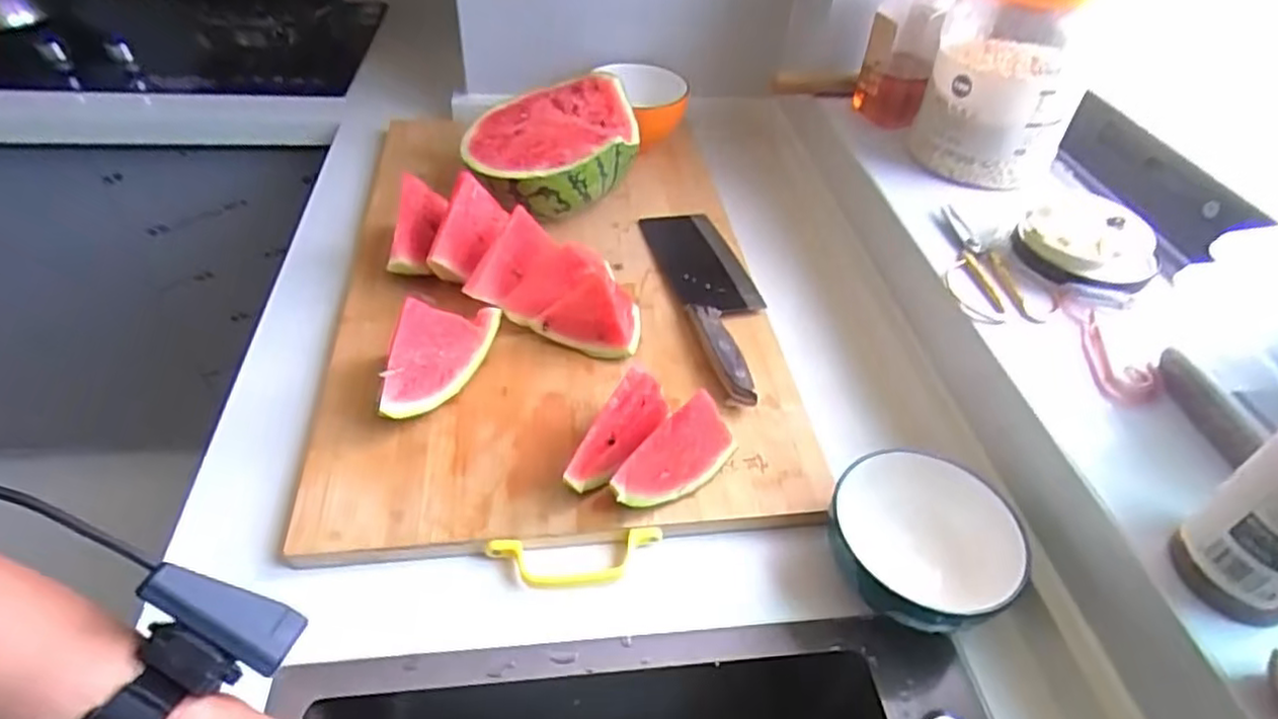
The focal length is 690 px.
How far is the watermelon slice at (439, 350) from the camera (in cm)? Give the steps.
Endpoints: (430, 304), (392, 419)
True size ≈ 9.8 cm
Size in pixels = √((430 − 392)² + (419 − 304)²) = 121 px
Depth = focal length × true size / size in pixels = 690 × 9.8 / 121 = 55.9 cm
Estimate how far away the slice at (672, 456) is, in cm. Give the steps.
Endpoints: (619, 503), (717, 405)
True size ≈ 9.9 cm
Size in pixels = √((717 − 619)² + (503 − 405)²) = 139 px
Depth = focal length × true size / size in pixels = 690 × 9.9 / 139 = 49.1 cm
